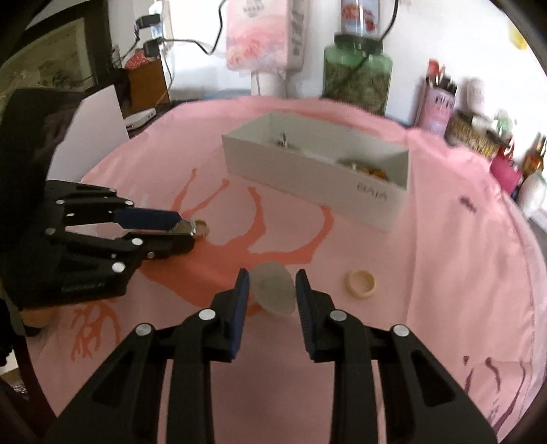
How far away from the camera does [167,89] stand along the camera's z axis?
0.546 metres

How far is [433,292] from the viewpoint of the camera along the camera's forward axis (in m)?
0.121

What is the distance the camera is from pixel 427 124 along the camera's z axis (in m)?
0.255

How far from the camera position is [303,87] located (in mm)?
384

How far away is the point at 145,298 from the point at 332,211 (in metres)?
0.173

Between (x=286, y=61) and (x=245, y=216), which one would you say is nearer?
(x=245, y=216)

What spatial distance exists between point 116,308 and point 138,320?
26mm

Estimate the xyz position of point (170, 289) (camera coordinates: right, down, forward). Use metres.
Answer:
(-0.075, 0.048, 0.137)

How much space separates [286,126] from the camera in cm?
25.2

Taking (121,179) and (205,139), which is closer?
(121,179)

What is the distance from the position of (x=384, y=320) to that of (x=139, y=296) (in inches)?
6.96

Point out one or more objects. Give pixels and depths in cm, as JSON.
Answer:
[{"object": "pale grey disc", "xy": [274, 289], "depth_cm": 12.1}]

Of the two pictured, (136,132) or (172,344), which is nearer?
(172,344)

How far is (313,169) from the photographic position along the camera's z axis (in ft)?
0.554

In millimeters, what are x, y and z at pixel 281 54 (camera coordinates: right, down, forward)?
(17, -280, 262)

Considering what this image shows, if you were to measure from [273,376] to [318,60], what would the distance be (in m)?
0.485

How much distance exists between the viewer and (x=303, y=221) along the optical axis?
178 millimetres

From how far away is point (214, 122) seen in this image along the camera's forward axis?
0.343m
